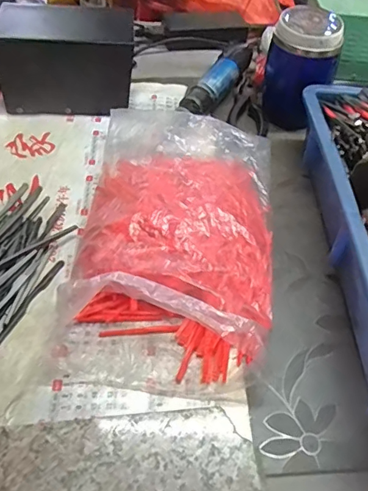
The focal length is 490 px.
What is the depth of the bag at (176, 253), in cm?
45.5
